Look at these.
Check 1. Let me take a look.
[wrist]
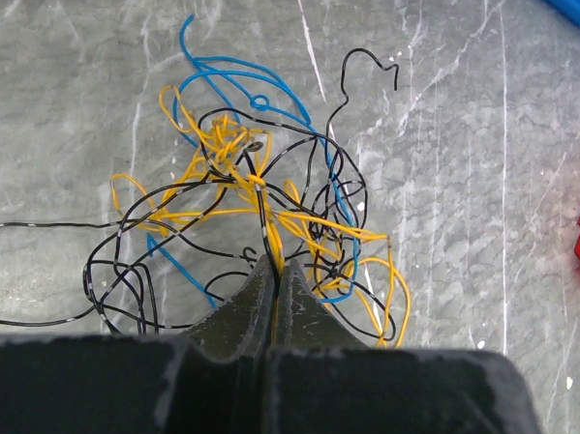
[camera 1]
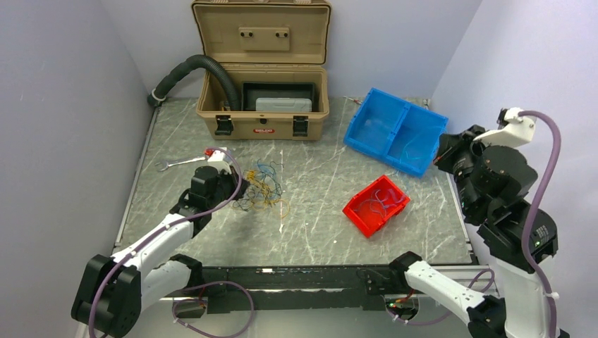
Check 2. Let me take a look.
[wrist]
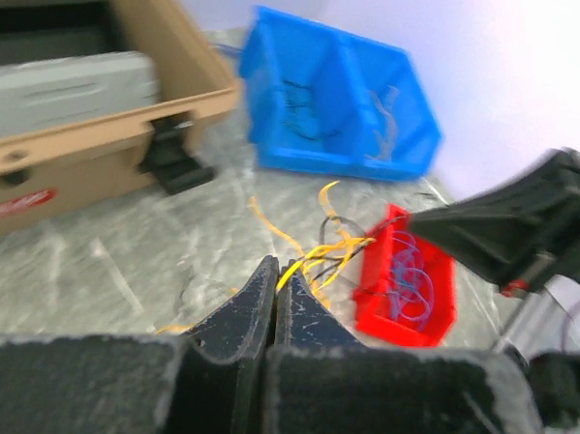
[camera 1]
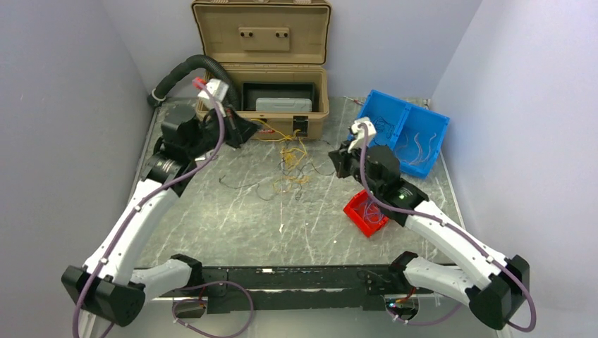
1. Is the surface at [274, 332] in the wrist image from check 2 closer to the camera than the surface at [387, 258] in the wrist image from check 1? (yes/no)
yes
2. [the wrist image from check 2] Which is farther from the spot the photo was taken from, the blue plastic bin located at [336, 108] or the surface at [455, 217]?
the blue plastic bin located at [336, 108]
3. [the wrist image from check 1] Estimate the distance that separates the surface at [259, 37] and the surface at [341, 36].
64 millimetres
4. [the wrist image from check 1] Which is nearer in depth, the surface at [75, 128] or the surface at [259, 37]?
the surface at [75, 128]
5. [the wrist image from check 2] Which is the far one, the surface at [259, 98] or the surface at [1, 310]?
the surface at [259, 98]
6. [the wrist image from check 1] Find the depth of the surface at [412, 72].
323 millimetres
